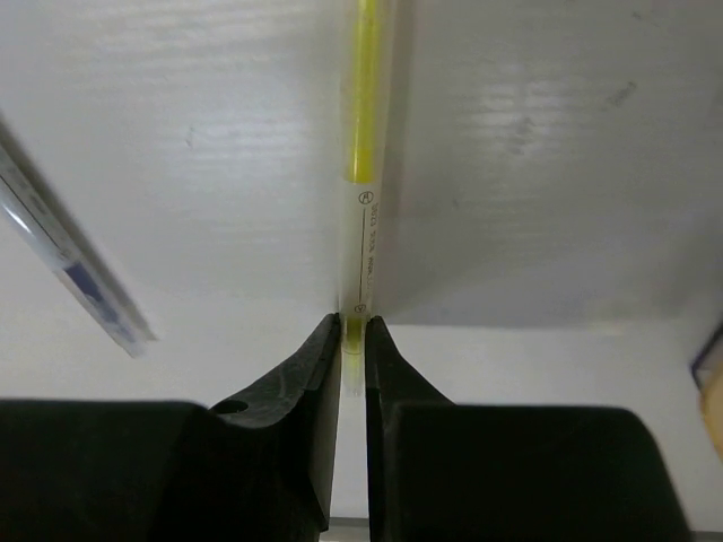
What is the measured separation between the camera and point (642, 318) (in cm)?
14.6

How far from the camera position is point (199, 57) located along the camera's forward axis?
9.1 cm

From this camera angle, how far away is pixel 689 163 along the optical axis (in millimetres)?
103

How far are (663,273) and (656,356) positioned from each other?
4.8cm

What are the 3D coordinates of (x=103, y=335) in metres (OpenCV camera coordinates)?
(-0.107, 0.027, 0.174)

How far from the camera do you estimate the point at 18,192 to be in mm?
118

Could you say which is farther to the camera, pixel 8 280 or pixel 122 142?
pixel 8 280

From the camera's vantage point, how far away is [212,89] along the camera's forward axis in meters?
0.097

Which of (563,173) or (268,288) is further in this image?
(268,288)

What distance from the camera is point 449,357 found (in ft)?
0.559

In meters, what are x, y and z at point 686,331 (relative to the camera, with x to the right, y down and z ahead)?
(0.108, 0.022, 0.150)

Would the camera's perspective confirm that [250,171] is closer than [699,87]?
No

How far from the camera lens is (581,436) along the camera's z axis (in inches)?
1.28

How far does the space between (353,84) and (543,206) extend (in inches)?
2.27

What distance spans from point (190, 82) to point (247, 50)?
0.052 ft

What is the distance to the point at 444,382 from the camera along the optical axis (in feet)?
0.607

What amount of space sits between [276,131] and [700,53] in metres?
0.089
